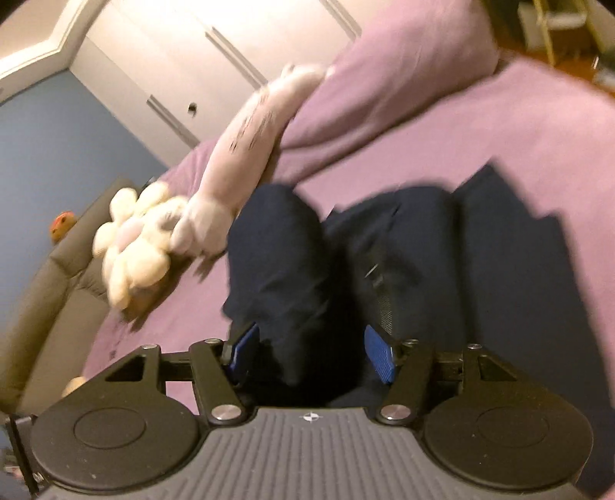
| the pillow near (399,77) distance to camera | 45.7 centimetres |
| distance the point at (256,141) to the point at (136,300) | 67.9 centimetres |
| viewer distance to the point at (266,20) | 148.3 centimetres |
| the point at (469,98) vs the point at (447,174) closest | the point at (447,174) |
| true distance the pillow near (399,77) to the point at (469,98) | 14.1 centimetres |
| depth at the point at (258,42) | 160.7 centimetres |
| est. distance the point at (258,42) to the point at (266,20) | 18.0 centimetres |
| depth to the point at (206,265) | 77.3 centimetres |
